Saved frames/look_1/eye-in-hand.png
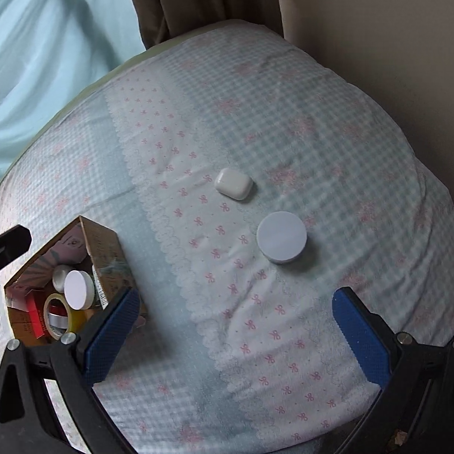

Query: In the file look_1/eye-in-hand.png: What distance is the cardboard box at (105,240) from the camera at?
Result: 0.335 m
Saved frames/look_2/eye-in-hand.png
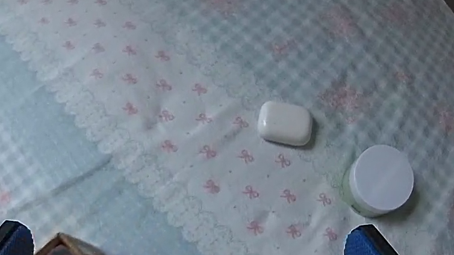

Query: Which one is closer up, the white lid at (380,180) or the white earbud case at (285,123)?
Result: the white lid
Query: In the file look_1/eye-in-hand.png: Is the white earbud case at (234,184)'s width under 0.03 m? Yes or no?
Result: no
